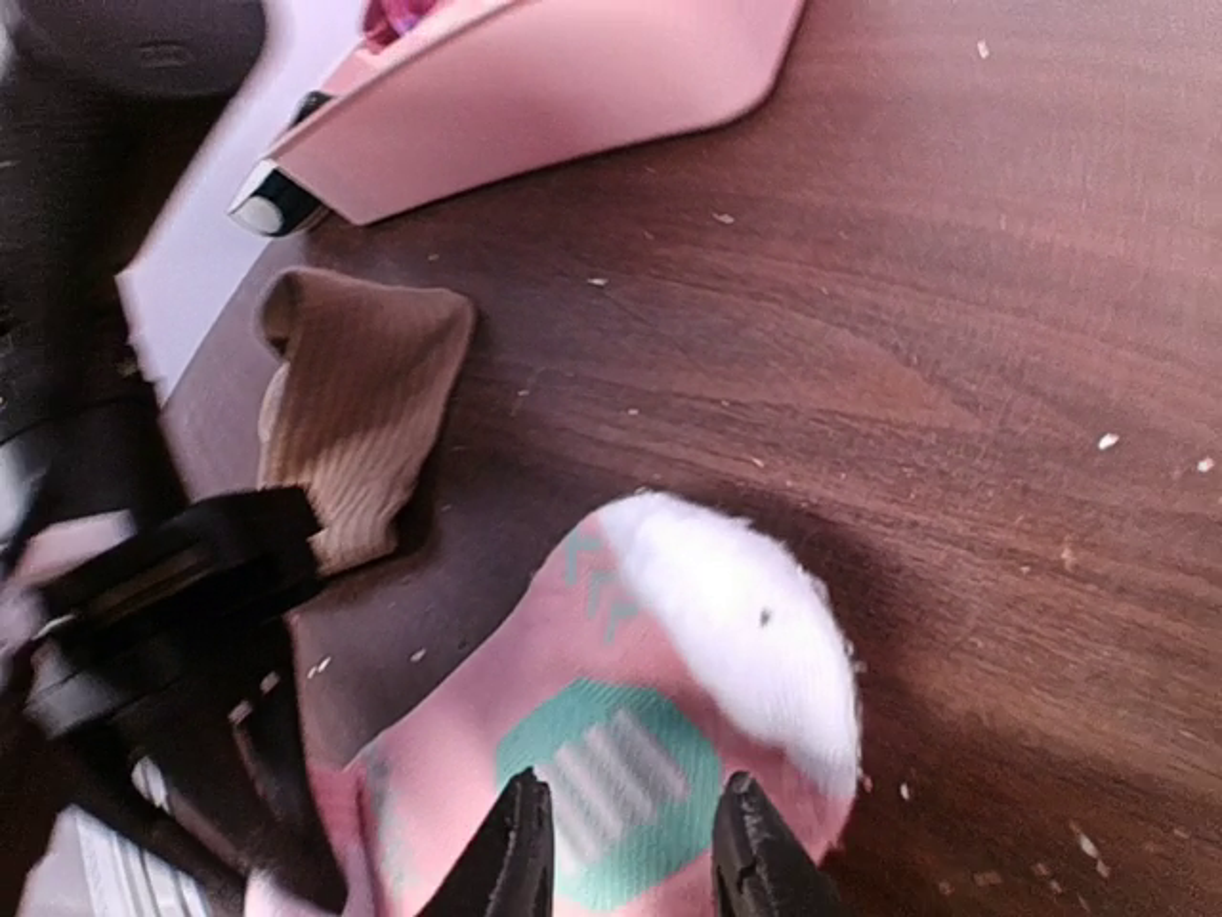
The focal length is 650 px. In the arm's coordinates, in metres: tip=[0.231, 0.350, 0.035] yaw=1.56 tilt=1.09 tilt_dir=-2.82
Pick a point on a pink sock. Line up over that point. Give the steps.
Pink sock: pixel (669, 658)
Spot straight below the gripper: (691, 804)
Gap right in the picture ≈ -0.002 m
Gap up in the picture ≈ 0.029 m
Picture right, in the arm's axes = (cos(yaw), sin(yaw)) = (cos(1.56), sin(1.56)) = (0.011, 1.000)
Picture up, in the arm's axes = (-sin(yaw), cos(yaw)) = (-1.000, 0.011)
Move = gap right × picture right + gap up × picture up = -0.002 × (0.011, 1.000) + 0.029 × (-1.000, 0.011) = (-0.029, -0.002) m
Target = tip + move = (0.231, 0.350) + (-0.029, -0.002) = (0.202, 0.348) m
Distance to move = √((-0.029)² + (-0.002)²) = 0.029 m
Already lined up (within 0.02 m)? 0.029 ≥ 0.02, so no
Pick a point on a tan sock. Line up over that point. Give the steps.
Tan sock: pixel (354, 402)
Spot straight below the gripper: (691, 804)
Gap right in the picture ≈ -0.114 m
Gap up in the picture ≈ 0.130 m
Picture right, in the arm's axes = (cos(yaw), sin(yaw)) = (cos(1.56), sin(1.56)) = (0.011, 1.000)
Picture up, in the arm's axes = (-sin(yaw), cos(yaw)) = (-1.000, 0.011)
Move = gap right × picture right + gap up × picture up = -0.114 × (0.011, 1.000) + 0.130 × (-1.000, 0.011) = (-0.131, -0.113) m
Target = tip + move = (0.231, 0.350) + (-0.131, -0.113) = (0.100, 0.237) m
Distance to move = √((-0.131)² + (-0.113)²) = 0.173 m
Already lined up (within 0.02 m)? 0.173 ≥ 0.02, so no
